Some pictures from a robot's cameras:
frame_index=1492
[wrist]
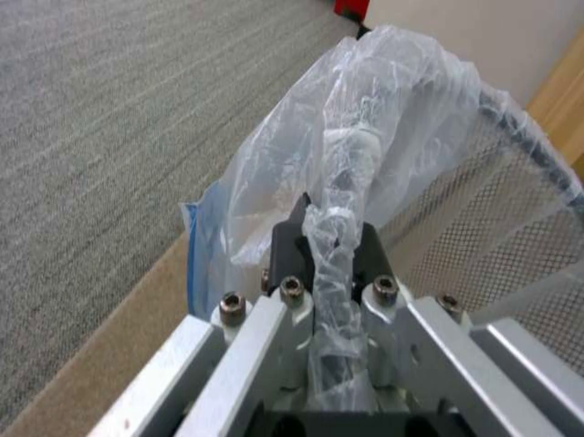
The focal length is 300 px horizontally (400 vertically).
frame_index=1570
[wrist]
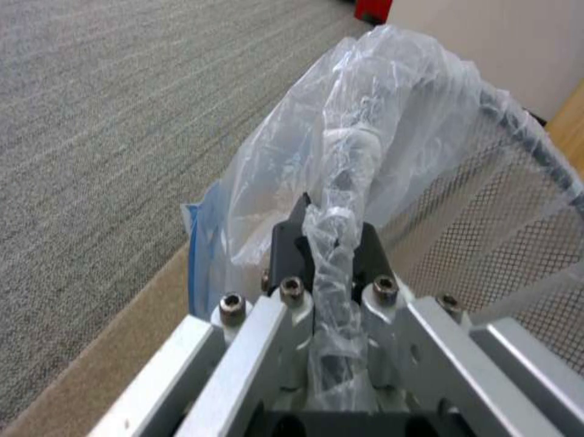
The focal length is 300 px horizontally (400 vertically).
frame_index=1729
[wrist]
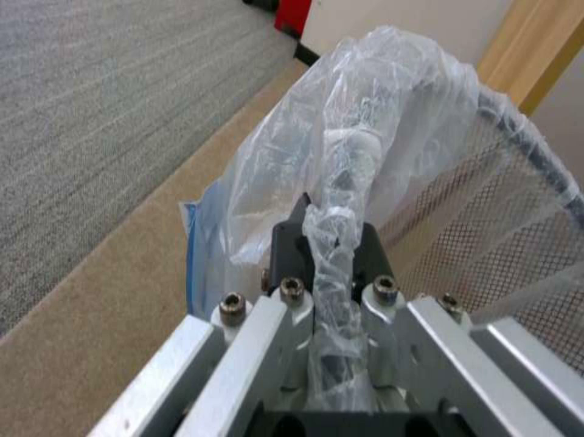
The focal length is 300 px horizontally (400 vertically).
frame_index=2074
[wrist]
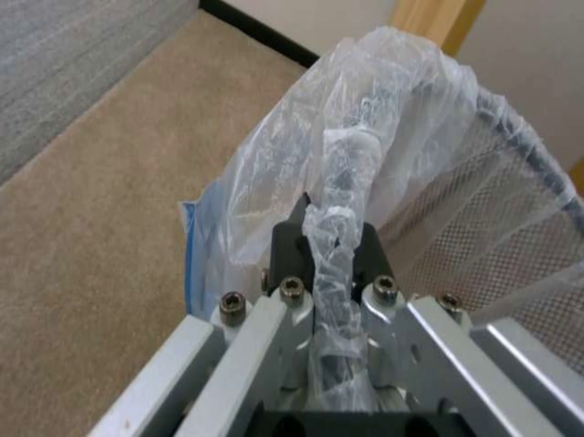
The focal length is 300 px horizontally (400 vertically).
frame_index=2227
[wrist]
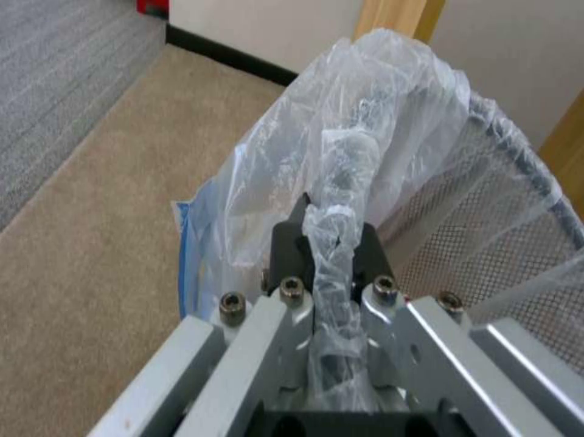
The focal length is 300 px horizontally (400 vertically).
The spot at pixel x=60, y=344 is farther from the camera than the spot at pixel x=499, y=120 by 228 mm.
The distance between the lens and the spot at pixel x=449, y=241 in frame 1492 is 214 mm.
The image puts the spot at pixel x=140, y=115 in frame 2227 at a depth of 746 mm.
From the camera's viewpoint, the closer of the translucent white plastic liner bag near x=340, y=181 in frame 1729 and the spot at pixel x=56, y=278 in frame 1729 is the translucent white plastic liner bag near x=340, y=181 in frame 1729.
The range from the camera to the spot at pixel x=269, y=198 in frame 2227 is 147 mm.
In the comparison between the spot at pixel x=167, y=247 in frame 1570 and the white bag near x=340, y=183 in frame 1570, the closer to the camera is the white bag near x=340, y=183 in frame 1570.
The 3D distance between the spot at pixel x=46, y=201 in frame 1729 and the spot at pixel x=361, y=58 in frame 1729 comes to 577 mm.
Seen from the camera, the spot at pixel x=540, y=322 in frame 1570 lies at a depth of 195 mm.
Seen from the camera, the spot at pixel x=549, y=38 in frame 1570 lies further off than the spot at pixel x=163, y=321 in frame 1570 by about 538 mm.
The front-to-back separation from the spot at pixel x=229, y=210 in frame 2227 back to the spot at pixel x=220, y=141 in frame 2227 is 626 mm.
